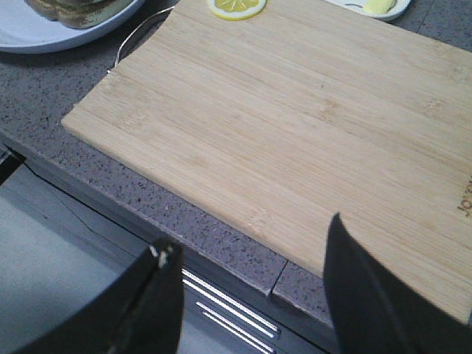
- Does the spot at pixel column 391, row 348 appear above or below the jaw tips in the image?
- The spot at pixel column 391, row 348 appears below the jaw tips in the image.
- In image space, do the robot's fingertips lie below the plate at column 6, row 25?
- Yes.
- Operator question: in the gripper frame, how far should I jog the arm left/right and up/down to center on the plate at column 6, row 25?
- The sideways and vertical offset from the gripper's axis to the plate at column 6, row 25 is 0.246 m to the left and 0.038 m up.
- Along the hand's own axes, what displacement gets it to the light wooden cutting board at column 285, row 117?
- Move the gripper 0.031 m to the right, 0.025 m down and 0.233 m forward.
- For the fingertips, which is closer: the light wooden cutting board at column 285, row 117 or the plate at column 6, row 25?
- It's the light wooden cutting board.
